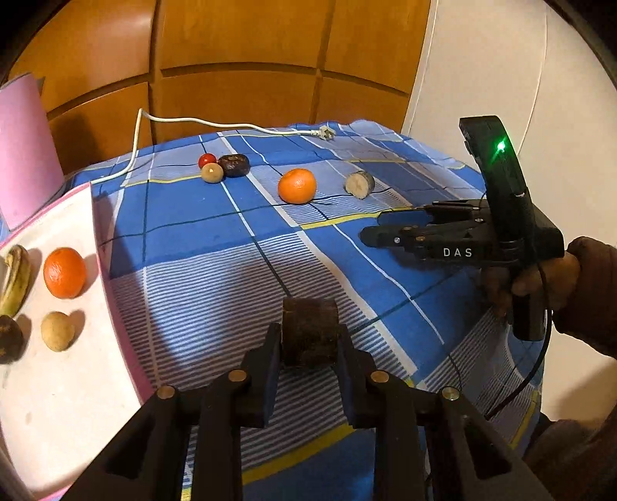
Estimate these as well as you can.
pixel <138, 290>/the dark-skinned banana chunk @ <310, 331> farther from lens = pixel <138, 290>
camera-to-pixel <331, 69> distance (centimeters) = 44.0
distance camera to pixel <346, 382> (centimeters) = 8.3
